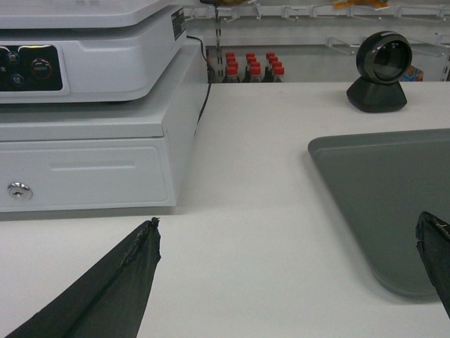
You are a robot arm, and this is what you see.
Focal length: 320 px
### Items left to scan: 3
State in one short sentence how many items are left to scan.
There are 3 items left to scan.

### Which way, and how far, should the hand shift sideways to be centered on the cash register at [86, 94]? I need it in centimeters.
left: 15.2 cm

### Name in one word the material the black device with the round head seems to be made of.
Plastic

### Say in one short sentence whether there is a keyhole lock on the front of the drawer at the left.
Yes, there is a round lock on the front of the drawer.

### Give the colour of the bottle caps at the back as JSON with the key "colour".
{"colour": "red"}

